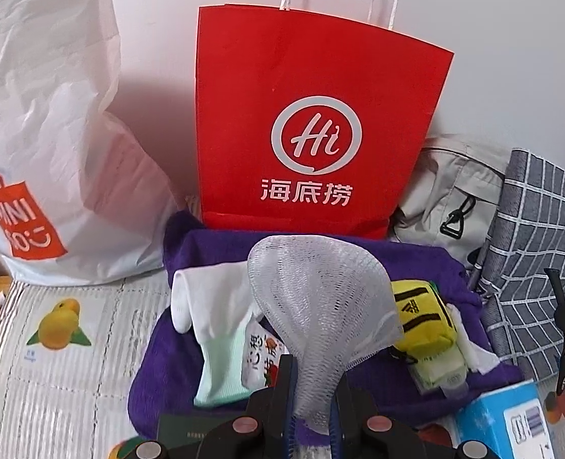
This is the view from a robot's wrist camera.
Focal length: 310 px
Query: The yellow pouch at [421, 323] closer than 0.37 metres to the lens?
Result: yes
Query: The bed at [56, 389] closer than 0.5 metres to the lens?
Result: yes
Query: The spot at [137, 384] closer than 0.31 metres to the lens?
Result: yes
